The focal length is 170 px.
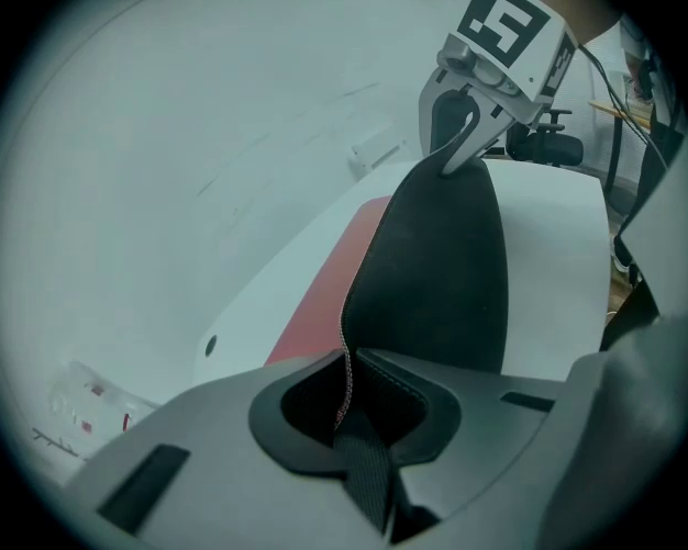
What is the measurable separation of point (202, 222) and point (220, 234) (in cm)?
7.3

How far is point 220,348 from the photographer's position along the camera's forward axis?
12.81 inches

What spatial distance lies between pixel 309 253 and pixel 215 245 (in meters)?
0.39

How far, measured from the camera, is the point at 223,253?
511 mm

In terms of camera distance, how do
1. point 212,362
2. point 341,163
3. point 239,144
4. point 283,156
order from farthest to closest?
1. point 341,163
2. point 283,156
3. point 239,144
4. point 212,362

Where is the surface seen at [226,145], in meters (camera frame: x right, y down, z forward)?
(-0.386, -0.424, 0.389)

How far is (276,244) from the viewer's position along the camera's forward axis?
0.61 metres

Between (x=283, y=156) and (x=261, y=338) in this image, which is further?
(x=283, y=156)

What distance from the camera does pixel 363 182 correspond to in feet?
1.57

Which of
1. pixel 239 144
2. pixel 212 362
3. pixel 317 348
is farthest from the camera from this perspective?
pixel 239 144

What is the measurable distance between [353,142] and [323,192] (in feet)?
0.92

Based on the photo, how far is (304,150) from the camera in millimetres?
531

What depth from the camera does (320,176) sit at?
60.0 centimetres

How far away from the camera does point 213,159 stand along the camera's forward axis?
0.39 meters

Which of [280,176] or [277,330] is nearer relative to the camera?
[277,330]

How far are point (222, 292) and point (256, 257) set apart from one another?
19.1cm

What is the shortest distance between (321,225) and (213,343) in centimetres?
43.4

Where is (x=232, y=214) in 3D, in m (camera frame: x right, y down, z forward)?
(-0.383, -0.206, 0.487)

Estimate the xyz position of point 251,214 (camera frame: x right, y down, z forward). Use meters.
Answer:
(-0.329, -0.213, 0.522)

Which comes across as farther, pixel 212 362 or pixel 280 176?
pixel 280 176

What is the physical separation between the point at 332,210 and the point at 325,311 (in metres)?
0.34

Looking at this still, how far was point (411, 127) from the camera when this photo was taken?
0.69 metres

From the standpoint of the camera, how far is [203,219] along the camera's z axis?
43.7cm
